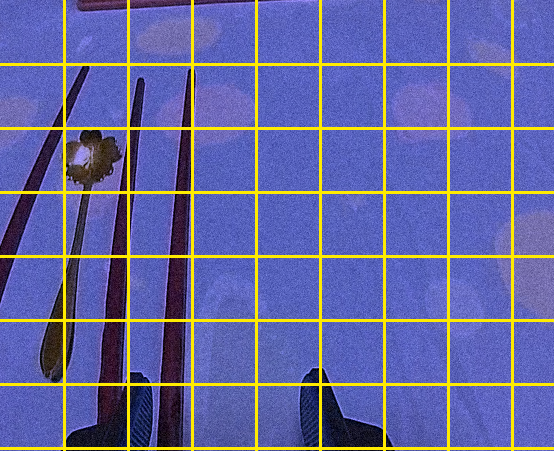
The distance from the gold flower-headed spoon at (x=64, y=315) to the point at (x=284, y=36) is 20.0 cm.
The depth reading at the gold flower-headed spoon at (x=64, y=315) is 17.0 cm.
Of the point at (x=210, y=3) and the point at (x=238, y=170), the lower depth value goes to the point at (x=238, y=170).
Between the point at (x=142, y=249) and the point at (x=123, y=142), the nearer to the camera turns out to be the point at (x=142, y=249).
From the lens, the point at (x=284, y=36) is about 27.9 cm away.
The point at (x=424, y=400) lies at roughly 14.9 cm from the camera.
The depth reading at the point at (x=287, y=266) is 18.1 cm.
